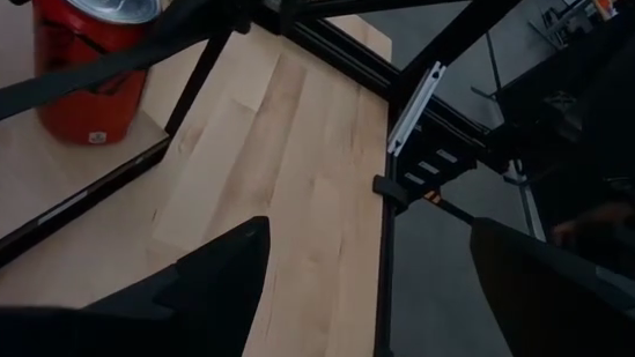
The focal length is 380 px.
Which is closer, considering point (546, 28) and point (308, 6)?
point (308, 6)

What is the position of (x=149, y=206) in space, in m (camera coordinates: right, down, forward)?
(-0.145, 0.024, 0.334)

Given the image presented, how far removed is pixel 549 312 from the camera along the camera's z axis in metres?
0.07

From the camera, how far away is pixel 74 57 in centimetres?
21.5

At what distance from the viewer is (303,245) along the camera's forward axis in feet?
1.31

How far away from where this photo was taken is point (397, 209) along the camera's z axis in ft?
1.68

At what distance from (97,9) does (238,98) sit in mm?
251

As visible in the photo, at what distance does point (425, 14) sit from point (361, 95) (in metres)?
2.85

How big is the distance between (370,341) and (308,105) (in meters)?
0.30

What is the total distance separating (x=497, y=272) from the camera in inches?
3.53

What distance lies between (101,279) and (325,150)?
0.926 feet

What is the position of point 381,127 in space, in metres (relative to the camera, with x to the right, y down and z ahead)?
(0.099, -0.079, 0.574)

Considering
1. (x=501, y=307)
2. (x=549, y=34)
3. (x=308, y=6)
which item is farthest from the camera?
(x=549, y=34)

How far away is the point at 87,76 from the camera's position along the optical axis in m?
0.17

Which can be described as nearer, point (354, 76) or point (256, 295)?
point (256, 295)

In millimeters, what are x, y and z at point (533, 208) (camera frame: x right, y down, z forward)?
(1399, 195, 2336)

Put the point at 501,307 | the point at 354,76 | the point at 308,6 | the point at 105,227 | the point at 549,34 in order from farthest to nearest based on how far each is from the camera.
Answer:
the point at 549,34 > the point at 354,76 > the point at 308,6 > the point at 105,227 > the point at 501,307

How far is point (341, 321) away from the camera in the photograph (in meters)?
0.38

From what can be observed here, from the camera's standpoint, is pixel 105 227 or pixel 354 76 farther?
pixel 354 76

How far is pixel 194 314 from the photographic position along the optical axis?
0.06 meters

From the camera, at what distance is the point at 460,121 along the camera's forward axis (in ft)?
2.19

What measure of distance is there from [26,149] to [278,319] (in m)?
0.24

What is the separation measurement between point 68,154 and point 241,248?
25.6cm
